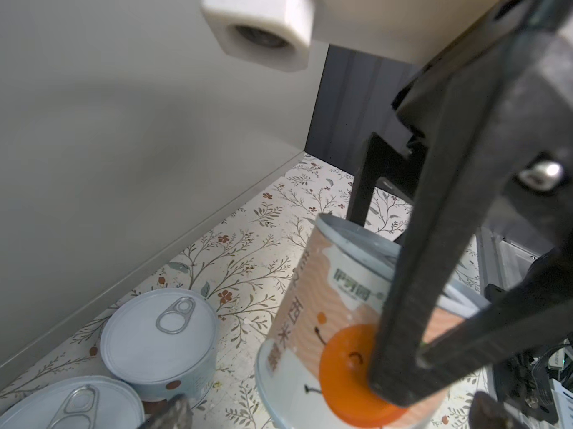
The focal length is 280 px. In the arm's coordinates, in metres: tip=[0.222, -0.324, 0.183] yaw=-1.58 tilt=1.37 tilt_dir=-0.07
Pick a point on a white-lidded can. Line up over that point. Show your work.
White-lidded can: pixel (159, 333)
Going straight down, the gripper lands at: (326, 410)
Error right in the image ≈ -0.097 m
Error up in the image ≈ 0.084 m
Image right, in the arm's axes = (cos(yaw), sin(yaw)) = (cos(-1.58), sin(-1.58)) = (-0.009, -1.000)
Image up, in the arm's axes = (-sin(yaw), cos(yaw)) = (1.000, -0.009)
Move = error right × image right + error up × image up = -0.097 × (-0.009, -1.000) + 0.084 × (1.000, -0.009) = (0.085, 0.096) m
Goal = tip + move = (0.222, -0.324) + (0.085, 0.096) = (0.307, -0.228) m
Distance to move = √(0.085² + 0.096²) = 0.128 m
Lined up already (within 0.02 m)? 0.128 ≥ 0.02, so no
